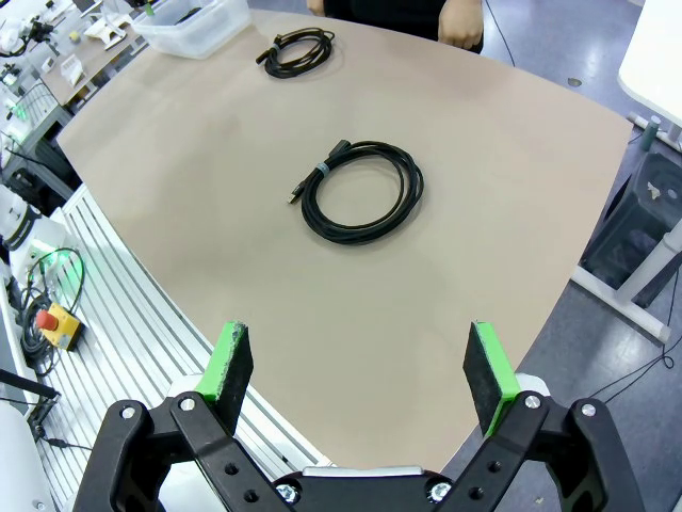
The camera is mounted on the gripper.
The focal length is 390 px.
Operator: what depth is the bin located at [197, 27] at
Robot: 0.677 m.
Operator: How far off is the point at [291, 405] from whoever took this picture?
Robot: 0.384 m.
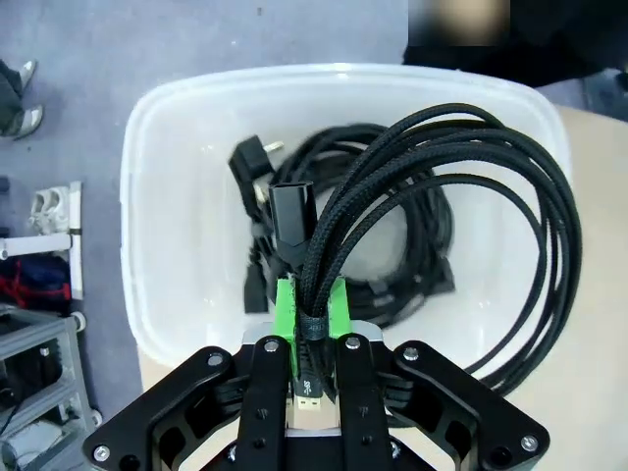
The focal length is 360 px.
Operator: what depth is the point at [336, 178] at
Robot: 0.309 m.
Operator: How far off is the bin located at [177, 128] from whoever took this picture?
Robot: 0.274 m.
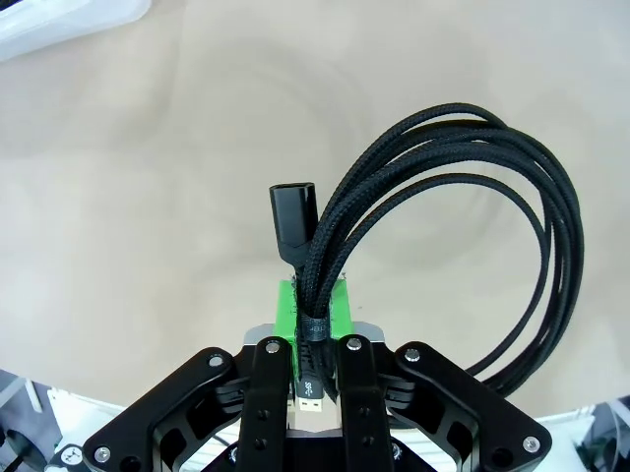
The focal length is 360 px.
Operator: what depth is the point at [158, 265] at
Robot: 0.285 m.
Operator: How far off is the point at [578, 109] from whoever took this picture?
Robot: 0.256 m.
